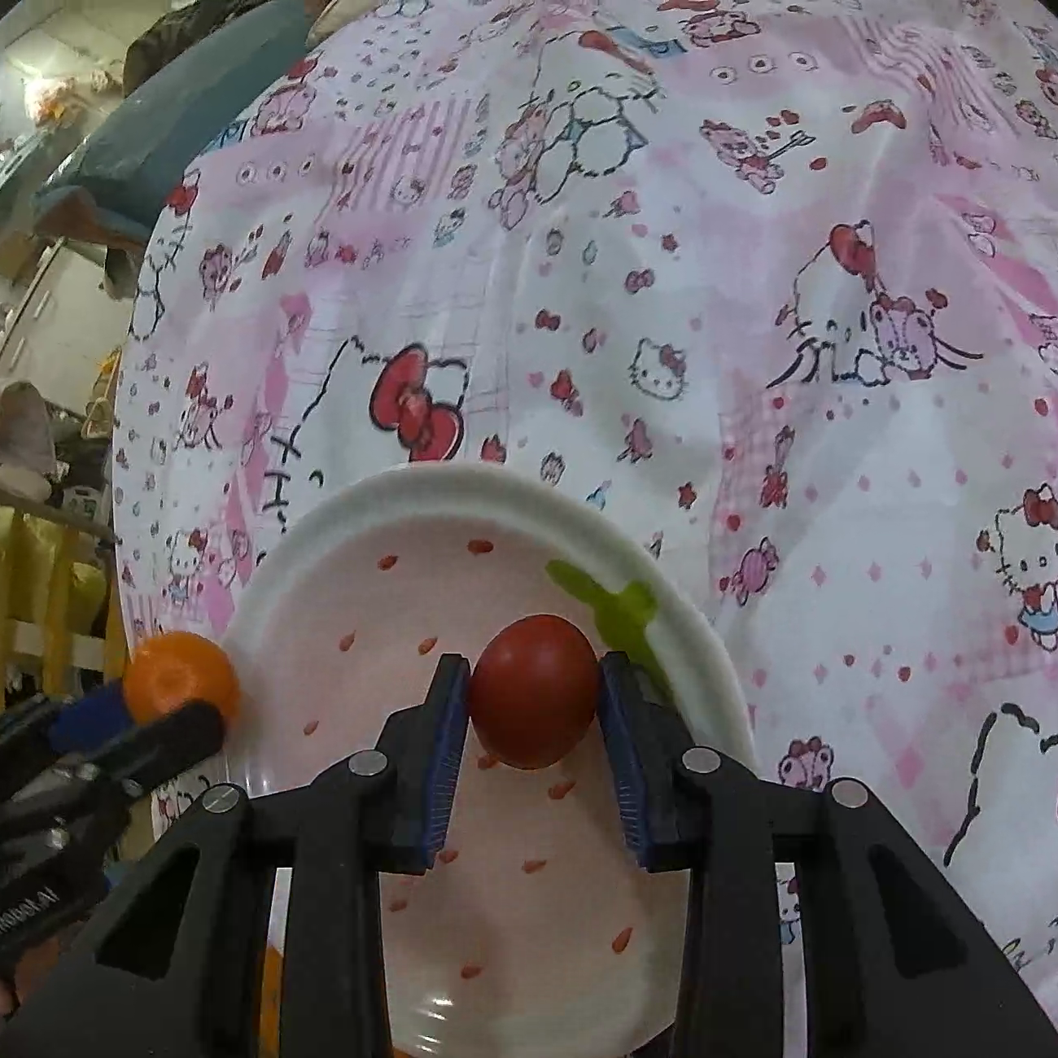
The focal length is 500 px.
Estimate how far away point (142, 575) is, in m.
0.270
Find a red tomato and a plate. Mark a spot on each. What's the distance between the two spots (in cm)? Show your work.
Red tomato: at (535, 677), depth ≈ 10.7 cm
Plate: at (535, 938), depth ≈ 11.7 cm
Offset in the image plane ≈ 9.1 cm
Depth offset = 11.7 - 10.7 = 1.0 cm
Distance = √(offset in the image plane² + depth offset²) = √(9.1² + 1.0²) = 9.2 cm
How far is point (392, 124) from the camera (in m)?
0.223
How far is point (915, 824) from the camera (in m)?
0.077
